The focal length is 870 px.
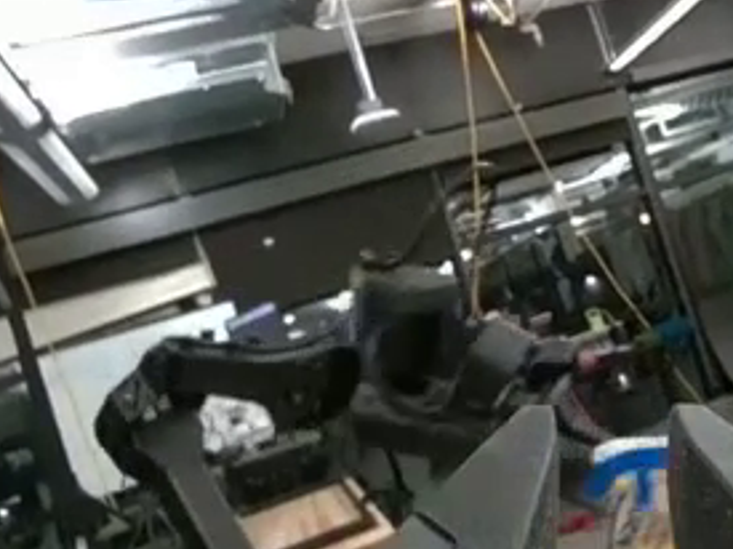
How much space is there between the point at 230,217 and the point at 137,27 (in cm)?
137.2

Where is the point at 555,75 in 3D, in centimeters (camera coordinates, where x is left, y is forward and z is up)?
(-118.2, 540.0, 124.1)

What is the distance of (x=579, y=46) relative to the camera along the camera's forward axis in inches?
213.13

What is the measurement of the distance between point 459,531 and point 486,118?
5.47 metres

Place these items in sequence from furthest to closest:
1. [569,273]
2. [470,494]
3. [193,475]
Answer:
[569,273], [193,475], [470,494]

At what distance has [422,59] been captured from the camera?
216.86 inches

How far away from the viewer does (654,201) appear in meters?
5.19

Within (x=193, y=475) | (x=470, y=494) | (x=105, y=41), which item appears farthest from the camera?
(x=105, y=41)

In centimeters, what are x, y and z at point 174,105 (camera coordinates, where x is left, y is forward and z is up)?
(100.1, 509.1, 91.2)

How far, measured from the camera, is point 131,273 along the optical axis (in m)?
5.41

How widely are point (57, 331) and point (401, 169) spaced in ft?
7.11

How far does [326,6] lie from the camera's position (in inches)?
181.36

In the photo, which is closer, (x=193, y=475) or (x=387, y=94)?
(x=193, y=475)

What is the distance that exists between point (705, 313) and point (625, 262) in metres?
0.58

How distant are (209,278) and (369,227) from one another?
0.96 m

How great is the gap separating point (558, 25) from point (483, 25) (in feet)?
1.54

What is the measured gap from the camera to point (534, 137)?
5.35 meters

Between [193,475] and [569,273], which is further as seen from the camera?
[569,273]

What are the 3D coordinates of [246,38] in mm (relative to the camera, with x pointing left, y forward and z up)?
(568, 4631, 1174)

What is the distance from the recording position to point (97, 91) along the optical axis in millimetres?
4768

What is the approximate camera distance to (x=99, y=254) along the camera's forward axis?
5.45m

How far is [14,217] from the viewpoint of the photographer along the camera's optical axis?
551.5 centimetres
